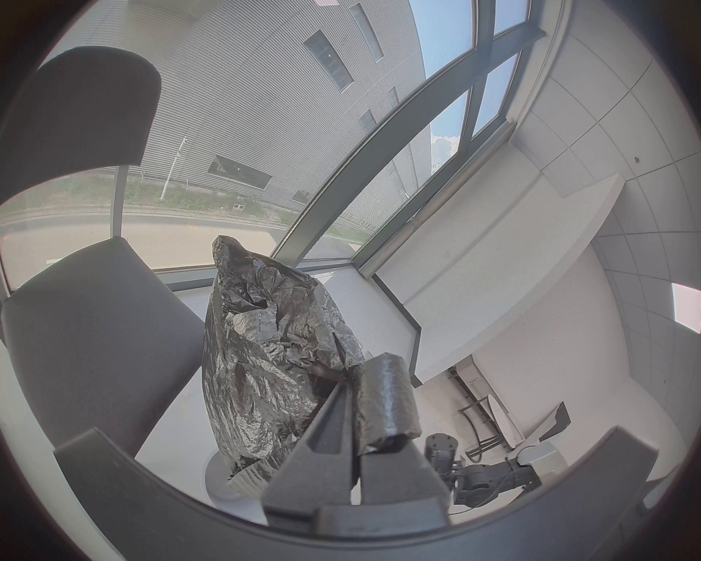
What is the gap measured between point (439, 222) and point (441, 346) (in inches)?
64.41

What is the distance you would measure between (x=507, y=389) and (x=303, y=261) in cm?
301.0

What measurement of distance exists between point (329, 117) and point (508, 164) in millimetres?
2739

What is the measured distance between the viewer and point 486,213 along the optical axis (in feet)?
6.918

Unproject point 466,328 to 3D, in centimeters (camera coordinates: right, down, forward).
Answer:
(109.2, 44.2, 159.3)

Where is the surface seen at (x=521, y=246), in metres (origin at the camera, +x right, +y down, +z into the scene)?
(2.255, -0.460, 1.929)

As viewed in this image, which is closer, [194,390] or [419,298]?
[194,390]

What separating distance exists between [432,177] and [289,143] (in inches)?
79.54

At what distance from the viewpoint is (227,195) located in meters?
0.638

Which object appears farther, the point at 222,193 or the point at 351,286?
the point at 351,286

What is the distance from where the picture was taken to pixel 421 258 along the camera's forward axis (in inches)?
100.54

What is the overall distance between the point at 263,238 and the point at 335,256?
45.83 inches

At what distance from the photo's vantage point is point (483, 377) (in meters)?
2.081

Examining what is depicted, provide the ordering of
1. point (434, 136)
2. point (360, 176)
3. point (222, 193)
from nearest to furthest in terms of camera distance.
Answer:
point (222, 193) < point (360, 176) < point (434, 136)

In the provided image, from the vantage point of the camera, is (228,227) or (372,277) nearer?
(228,227)

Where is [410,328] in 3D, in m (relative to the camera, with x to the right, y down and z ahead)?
(0.847, 0.665, 2.588)

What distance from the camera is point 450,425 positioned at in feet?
4.981

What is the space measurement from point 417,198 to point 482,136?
120.5 cm

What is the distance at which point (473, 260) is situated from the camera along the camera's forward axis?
224.7 centimetres

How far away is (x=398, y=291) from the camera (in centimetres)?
275.0

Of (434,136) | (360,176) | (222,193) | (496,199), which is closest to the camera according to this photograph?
(222,193)

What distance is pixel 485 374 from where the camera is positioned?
202.4 centimetres

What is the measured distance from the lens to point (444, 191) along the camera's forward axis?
6.633 ft
